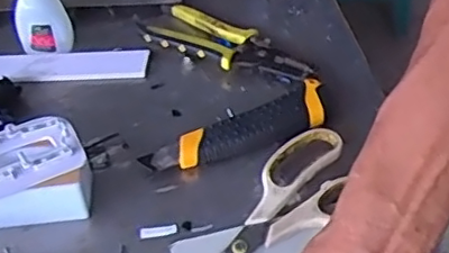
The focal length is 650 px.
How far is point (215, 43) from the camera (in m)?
0.595
